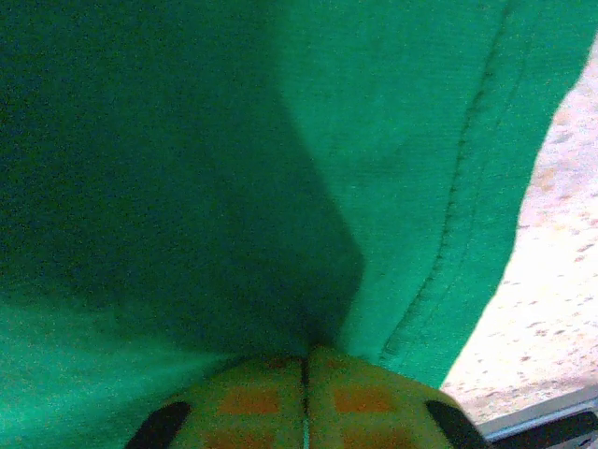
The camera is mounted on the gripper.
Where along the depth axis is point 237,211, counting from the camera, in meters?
Roughly 0.069 m.
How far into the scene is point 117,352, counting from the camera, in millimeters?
Around 78 mm.
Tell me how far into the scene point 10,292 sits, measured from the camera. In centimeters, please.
6.5 cm.
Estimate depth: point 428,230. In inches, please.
I'd say 3.3 in.
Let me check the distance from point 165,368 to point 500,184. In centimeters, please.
Around 8.6 cm, point to point.
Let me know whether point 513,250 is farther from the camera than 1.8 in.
yes
